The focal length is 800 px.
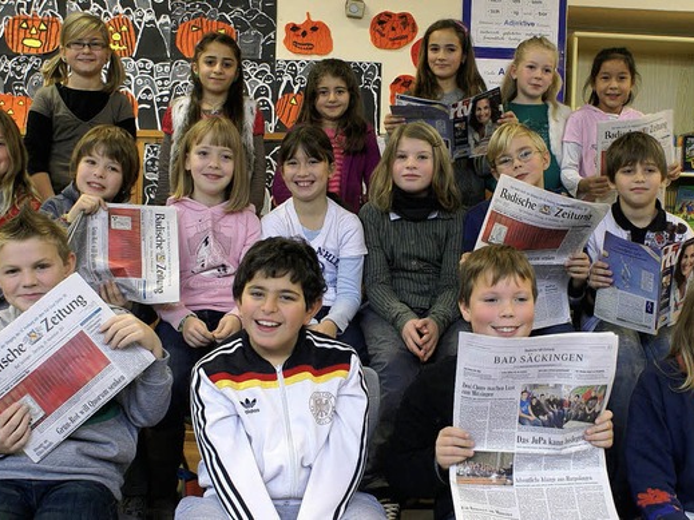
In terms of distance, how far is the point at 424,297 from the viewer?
8.43 feet

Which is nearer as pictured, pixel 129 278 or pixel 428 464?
pixel 428 464

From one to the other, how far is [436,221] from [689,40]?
10.4ft

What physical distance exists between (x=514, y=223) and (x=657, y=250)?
1.29ft

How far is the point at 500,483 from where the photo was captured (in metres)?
1.73

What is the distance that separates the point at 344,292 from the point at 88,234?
795 mm

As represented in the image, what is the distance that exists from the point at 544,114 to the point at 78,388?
213 centimetres

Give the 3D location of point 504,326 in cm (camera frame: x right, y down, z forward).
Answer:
(37, 16, 190)

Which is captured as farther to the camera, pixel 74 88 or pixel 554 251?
pixel 74 88

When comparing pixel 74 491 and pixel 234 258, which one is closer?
pixel 74 491

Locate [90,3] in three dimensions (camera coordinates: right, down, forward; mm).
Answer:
(-1392, -1392, 4346)

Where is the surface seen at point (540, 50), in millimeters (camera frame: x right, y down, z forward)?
(741, -802, 3063)

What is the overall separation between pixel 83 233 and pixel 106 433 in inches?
27.8

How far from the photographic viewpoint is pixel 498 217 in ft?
7.46

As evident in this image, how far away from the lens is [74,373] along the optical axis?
5.81ft

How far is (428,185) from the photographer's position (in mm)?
2664

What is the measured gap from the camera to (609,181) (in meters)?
2.67

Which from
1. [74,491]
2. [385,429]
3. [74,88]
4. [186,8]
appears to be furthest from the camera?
[186,8]

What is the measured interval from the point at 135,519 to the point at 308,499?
716 mm

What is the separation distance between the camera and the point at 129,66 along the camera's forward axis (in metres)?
4.37

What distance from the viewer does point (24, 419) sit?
1756 millimetres

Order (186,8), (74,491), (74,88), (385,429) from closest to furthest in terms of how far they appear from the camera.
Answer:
(74,491), (385,429), (74,88), (186,8)

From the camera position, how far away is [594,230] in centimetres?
246
